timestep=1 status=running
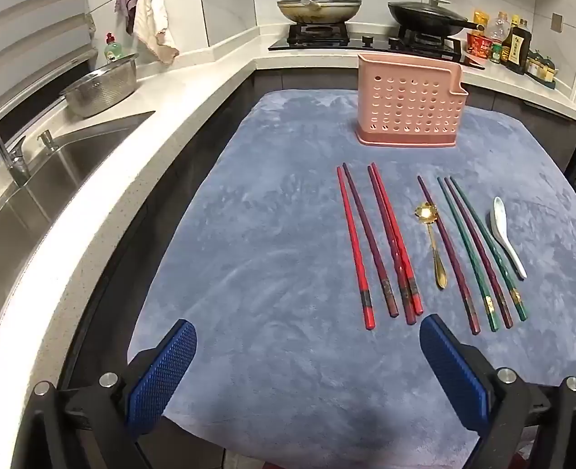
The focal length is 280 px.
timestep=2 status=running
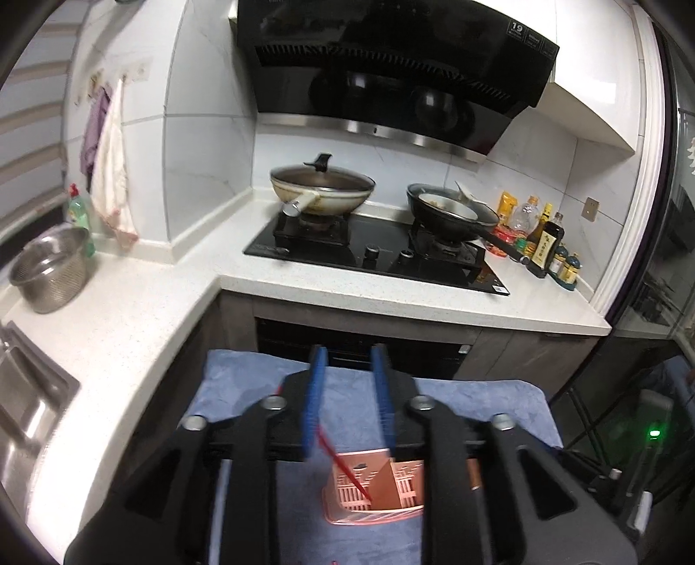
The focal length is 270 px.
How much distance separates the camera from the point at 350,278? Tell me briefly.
The point at 350,278 sits about 63.8 cm away.

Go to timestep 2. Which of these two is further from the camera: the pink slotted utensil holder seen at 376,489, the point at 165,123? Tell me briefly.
That's the point at 165,123.

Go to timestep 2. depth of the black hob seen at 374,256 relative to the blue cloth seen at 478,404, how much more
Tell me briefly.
Approximately 27.2 cm.

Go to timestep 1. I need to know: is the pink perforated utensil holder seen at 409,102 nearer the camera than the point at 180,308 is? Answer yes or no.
No.

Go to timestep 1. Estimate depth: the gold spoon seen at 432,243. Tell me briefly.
Estimated at 29.6 cm.

